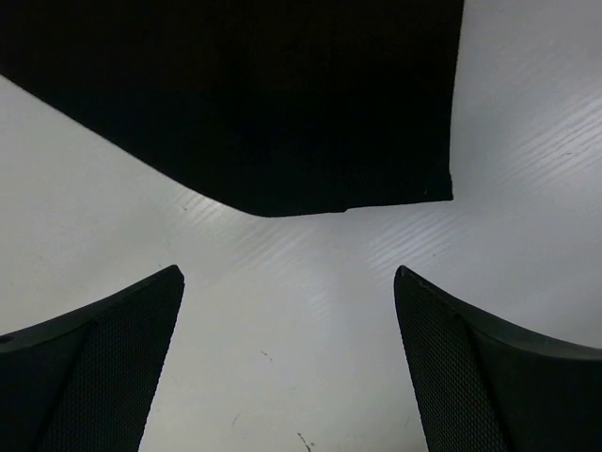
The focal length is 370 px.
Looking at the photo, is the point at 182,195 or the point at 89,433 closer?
the point at 89,433

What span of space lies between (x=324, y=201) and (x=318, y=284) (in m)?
0.062

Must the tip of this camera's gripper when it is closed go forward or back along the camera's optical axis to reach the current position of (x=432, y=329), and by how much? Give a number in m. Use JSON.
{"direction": "back", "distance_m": 0.047}

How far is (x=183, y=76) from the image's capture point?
217 millimetres

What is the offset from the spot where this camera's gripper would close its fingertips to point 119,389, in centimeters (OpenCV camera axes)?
(-4.2, 2.6, -5.2)

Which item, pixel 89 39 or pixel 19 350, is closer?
pixel 19 350

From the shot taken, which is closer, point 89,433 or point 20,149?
point 89,433

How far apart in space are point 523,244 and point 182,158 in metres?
0.223

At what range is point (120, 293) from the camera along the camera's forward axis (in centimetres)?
11.1

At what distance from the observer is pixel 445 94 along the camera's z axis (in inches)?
8.06

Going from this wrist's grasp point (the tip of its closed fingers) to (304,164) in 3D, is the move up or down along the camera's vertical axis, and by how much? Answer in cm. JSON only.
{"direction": "up", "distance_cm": 5.6}

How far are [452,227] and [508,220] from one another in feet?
0.109

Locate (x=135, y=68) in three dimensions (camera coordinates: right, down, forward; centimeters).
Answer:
(-9.8, -9.6, 21.8)

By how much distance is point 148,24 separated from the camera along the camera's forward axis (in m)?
0.208

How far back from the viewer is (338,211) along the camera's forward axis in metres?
0.235

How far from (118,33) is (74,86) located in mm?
44

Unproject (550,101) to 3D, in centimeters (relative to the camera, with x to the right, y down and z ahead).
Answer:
(13.8, -7.1, 20.1)

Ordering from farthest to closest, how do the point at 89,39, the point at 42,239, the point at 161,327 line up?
the point at 42,239
the point at 89,39
the point at 161,327

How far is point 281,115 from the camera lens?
0.217m

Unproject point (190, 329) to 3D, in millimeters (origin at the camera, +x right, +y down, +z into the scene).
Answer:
(-86, 77, 285)

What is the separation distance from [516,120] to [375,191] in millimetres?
88

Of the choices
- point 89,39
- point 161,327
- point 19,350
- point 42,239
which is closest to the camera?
point 19,350

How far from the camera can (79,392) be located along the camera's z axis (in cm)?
8.0

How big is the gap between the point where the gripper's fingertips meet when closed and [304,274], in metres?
0.109

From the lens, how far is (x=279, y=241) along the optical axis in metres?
0.250

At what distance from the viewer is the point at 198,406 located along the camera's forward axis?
1.029 ft
